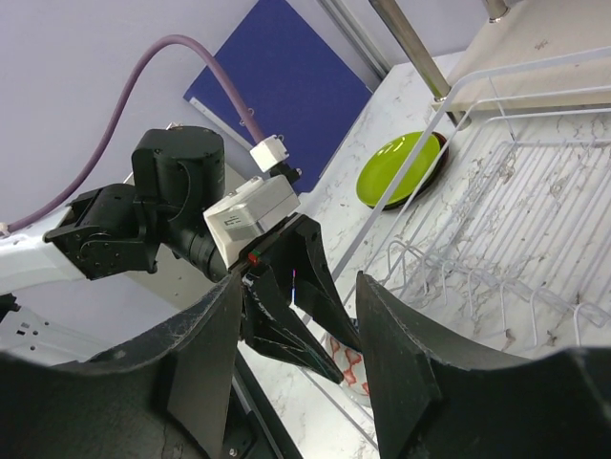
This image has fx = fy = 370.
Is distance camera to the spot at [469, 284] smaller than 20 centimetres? No.
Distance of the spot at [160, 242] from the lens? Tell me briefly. Roughly 33.3 centimetres.
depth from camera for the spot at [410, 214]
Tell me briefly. About 56.0 centimetres.
